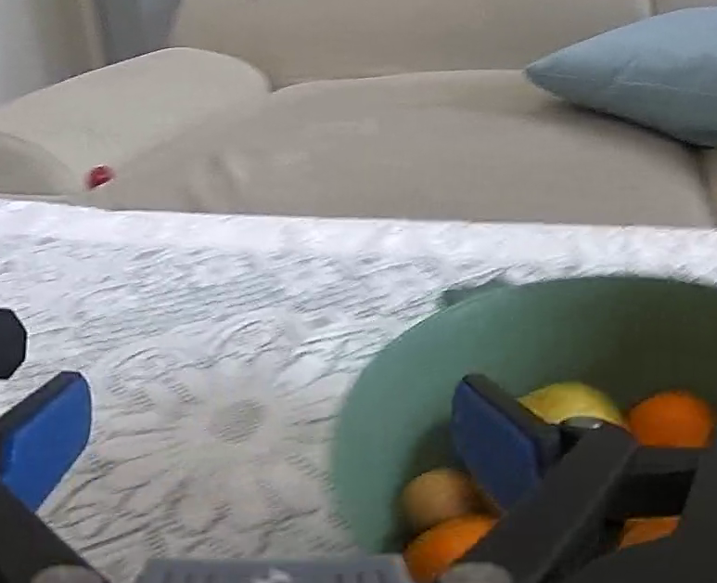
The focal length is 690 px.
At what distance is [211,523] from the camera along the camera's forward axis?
29.4cm

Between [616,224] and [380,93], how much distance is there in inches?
20.64

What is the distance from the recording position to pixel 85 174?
0.878 metres

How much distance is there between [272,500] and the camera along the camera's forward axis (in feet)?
1.000

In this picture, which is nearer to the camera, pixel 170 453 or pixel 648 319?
pixel 648 319

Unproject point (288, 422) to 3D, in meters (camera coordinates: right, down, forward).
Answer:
(-0.036, 0.068, 0.356)

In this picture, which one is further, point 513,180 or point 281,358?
point 513,180

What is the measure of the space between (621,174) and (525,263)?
0.224 metres

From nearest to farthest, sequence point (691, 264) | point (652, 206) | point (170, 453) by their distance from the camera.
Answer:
point (170, 453)
point (691, 264)
point (652, 206)

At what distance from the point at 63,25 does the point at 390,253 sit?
2.779 meters

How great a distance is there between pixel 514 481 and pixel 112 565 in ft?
0.746

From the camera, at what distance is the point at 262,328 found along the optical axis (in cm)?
44.9

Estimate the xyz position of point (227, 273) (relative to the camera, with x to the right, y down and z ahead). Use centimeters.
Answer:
(-10.1, -1.4, 53.2)

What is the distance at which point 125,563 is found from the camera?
27.1 cm

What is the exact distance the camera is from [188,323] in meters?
0.466

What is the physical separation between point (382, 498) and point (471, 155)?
0.520 meters

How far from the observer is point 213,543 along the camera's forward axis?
0.282 m

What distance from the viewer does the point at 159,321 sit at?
470 mm

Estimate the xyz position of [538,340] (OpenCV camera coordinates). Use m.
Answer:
(0.076, 0.021, 0.289)

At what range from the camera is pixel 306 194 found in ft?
2.235

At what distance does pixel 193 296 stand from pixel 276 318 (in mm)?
81

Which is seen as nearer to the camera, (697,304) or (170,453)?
(697,304)

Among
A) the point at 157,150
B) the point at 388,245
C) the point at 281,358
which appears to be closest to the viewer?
the point at 281,358
